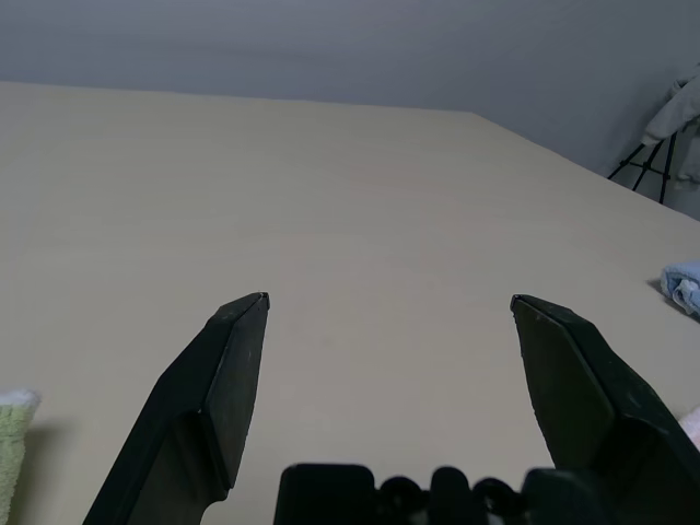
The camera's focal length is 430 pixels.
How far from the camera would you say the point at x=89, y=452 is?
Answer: Approx. 21.5 cm.
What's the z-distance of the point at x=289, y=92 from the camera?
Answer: Approx. 116.9 cm.
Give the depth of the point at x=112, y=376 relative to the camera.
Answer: Approx. 25.5 cm.
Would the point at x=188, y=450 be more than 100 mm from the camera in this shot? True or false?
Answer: False.
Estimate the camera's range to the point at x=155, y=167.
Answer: Approx. 52.3 cm.
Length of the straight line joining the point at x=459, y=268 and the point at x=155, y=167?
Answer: Approx. 38.0 cm.
